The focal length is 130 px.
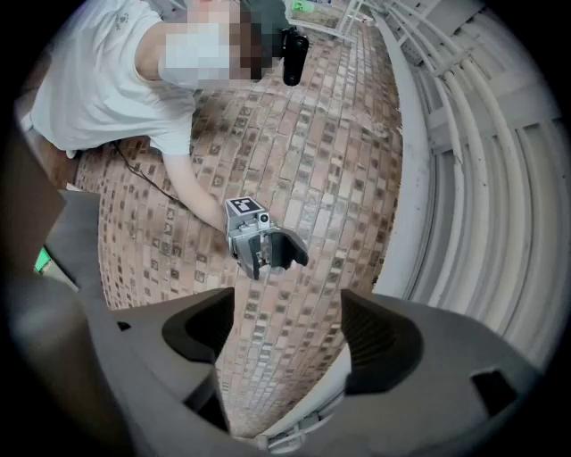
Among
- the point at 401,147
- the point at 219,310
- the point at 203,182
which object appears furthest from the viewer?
the point at 401,147

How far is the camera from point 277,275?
19.81 inches

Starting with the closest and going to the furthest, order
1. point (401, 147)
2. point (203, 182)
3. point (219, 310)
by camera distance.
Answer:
point (219, 310)
point (203, 182)
point (401, 147)

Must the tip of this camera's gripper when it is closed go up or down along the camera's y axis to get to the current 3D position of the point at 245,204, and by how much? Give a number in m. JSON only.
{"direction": "up", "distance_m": 0.095}

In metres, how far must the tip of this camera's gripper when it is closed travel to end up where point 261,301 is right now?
0.485

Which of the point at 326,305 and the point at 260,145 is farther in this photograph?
the point at 326,305

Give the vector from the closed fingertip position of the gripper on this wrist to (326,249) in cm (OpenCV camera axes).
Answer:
(16.7, 4.2, 40.6)

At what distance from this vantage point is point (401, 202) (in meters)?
0.530

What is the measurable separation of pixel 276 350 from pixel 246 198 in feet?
2.392

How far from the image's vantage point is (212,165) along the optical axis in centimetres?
45.6

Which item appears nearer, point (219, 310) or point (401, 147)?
point (219, 310)

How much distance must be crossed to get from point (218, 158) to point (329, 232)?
51.9 cm

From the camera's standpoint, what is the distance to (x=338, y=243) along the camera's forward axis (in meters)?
0.515

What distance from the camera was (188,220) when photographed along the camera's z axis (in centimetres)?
46.0

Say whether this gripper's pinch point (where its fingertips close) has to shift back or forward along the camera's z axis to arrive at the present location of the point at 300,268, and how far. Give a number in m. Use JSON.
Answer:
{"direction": "forward", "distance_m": 0.403}

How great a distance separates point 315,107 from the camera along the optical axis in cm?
47.3

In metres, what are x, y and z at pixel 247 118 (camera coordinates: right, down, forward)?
(-0.157, -0.435, 0.453)

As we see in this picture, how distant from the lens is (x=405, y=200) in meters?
0.530

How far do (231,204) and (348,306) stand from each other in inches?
9.81

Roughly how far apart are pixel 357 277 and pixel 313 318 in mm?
269

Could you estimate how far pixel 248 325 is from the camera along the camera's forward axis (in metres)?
0.509

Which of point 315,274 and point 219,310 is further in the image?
point 315,274

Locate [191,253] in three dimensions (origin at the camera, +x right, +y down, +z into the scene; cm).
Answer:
(-37.9, 11.5, 46.8)

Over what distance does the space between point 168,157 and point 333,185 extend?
58.2 centimetres

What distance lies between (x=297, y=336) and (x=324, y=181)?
70.1 cm

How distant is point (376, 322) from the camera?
0.154 feet

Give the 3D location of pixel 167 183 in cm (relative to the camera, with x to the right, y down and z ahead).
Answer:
(-49.4, -17.4, 44.0)
